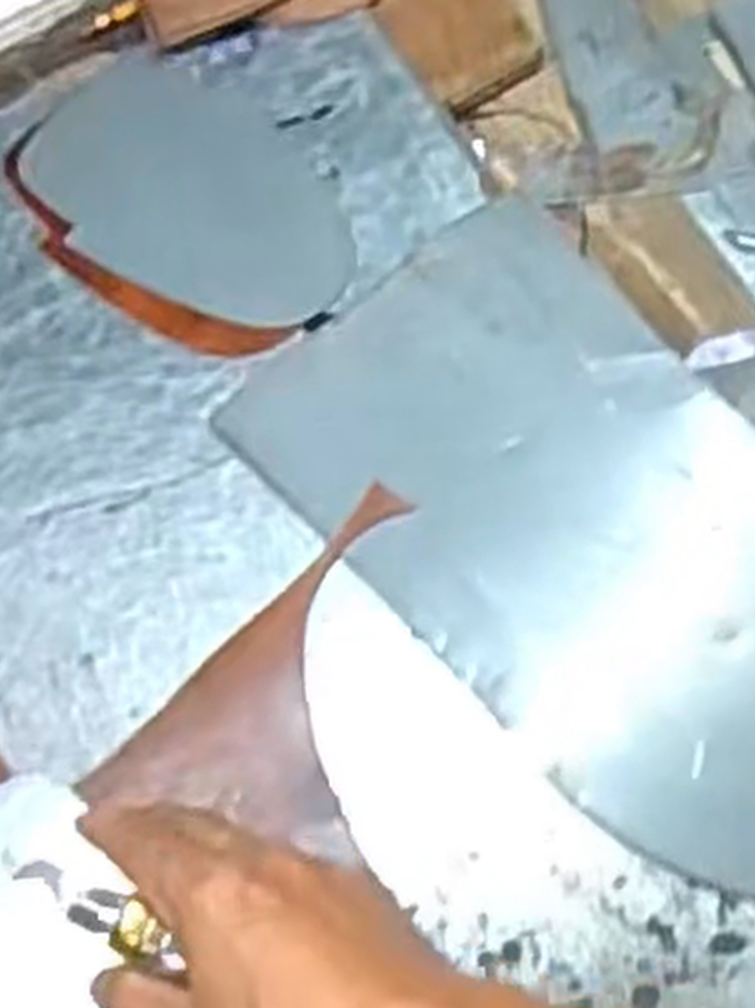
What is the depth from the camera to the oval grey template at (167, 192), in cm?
66.2
